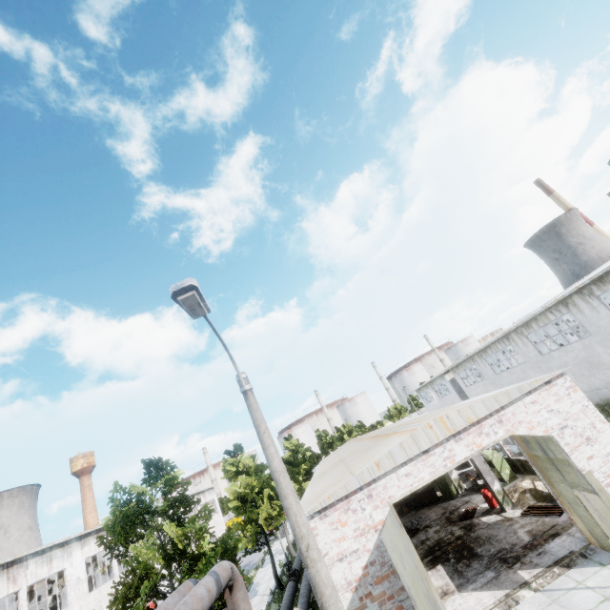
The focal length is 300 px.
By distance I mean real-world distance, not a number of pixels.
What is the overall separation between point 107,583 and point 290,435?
3503 cm

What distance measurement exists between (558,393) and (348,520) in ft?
32.5

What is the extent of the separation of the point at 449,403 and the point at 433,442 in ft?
138

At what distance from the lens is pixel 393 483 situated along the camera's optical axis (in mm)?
11648

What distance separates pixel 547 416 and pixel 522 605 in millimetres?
6316

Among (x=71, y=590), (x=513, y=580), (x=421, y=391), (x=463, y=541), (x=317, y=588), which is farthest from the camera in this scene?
(x=421, y=391)

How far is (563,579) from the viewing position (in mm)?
9844

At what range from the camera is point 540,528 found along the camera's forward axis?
1277 cm

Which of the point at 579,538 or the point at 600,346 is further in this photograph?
the point at 600,346

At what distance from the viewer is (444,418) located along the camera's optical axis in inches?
481

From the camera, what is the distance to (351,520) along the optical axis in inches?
443

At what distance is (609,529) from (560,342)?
4360 cm

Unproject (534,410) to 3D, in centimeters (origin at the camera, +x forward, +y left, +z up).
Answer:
(1235, -928, -427)

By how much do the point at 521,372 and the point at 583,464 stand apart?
2129 centimetres

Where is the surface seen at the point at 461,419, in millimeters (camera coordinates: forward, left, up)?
(12172, -6257, -4583)

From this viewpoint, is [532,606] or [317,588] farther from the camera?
[532,606]

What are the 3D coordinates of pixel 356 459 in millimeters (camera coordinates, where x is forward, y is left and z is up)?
(16484, -2807, -8371)

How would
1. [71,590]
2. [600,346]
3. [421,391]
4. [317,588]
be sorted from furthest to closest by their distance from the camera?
1. [421,391]
2. [71,590]
3. [600,346]
4. [317,588]

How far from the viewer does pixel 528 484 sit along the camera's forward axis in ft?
51.8

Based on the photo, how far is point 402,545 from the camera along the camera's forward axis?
9.93 m

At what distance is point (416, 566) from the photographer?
990cm

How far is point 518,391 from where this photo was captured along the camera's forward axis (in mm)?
12461

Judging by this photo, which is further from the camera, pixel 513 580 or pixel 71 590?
pixel 71 590
